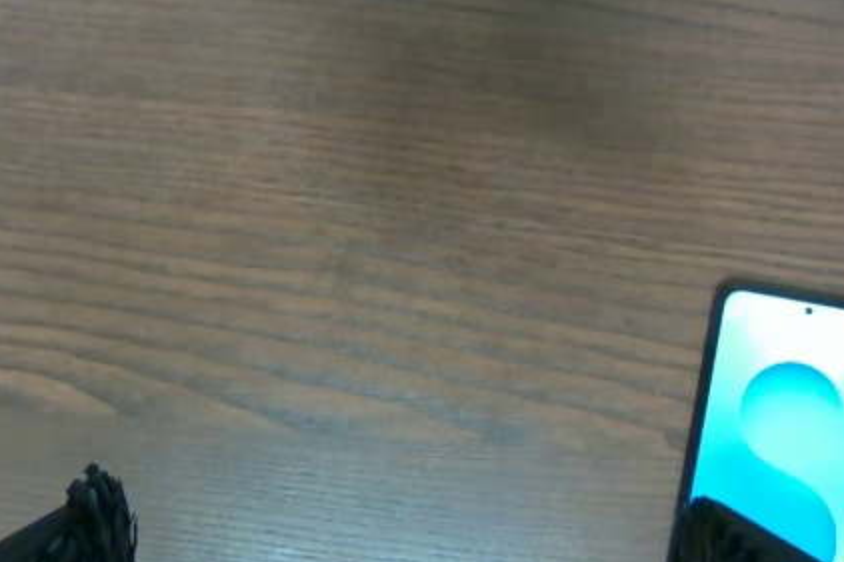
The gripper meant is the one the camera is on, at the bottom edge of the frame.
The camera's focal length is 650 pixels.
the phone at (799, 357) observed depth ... 0.275 m
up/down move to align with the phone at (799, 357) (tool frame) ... 0.067 m down
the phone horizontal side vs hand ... right
